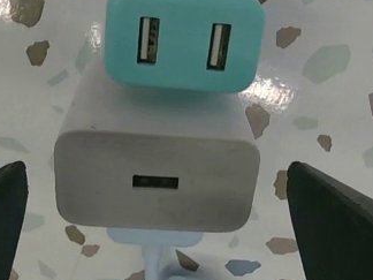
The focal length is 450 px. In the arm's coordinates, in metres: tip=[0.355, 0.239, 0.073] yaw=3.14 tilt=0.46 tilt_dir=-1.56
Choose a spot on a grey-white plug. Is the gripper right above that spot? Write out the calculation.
Grey-white plug: pixel (157, 176)
Going straight down, the gripper lands at: (155, 174)
Error right in the picture: about 0.000 m
Error up in the picture: about 0.014 m
Picture right, in the arm's axes = (cos(yaw), sin(yaw)) = (cos(3.14), sin(3.14)) = (-1.000, 0.002)
Picture up, in the arm's axes = (-sin(yaw), cos(yaw)) = (-0.002, -1.000)
Move = error right * picture right + error up * picture up = 0.000 * (-1.000, 0.002) + 0.014 * (-0.002, -1.000) = (0.000, -0.014) m
Goal = tip + move = (0.355, 0.239) + (0.000, -0.014) = (0.355, 0.225) m
Length of the move = sqrt(0.000^2 + (-0.014)^2) = 0.014 m
Lined up (within 0.02 m)? 0.014 < 0.02, so yes
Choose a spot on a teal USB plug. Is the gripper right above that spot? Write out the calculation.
Teal USB plug: pixel (181, 38)
Going straight down, the gripper lands at: (155, 174)
Error right in the picture: about 0.007 m
Error up in the picture: about 0.049 m
Picture right, in the arm's axes = (cos(yaw), sin(yaw)) = (cos(3.14), sin(3.14)) = (-1.000, 0.002)
Picture up, in the arm's axes = (-sin(yaw), cos(yaw)) = (-0.002, -1.000)
Move = error right * picture right + error up * picture up = 0.007 * (-1.000, 0.002) + 0.049 * (-0.002, -1.000) = (-0.007, -0.049) m
Goal = tip + move = (0.355, 0.239) + (-0.007, -0.049) = (0.348, 0.190) m
Length of the move = sqrt((-0.007)^2 + (-0.049)^2) = 0.049 m
Lined up (within 0.02 m)? 0.049 >= 0.02, so no
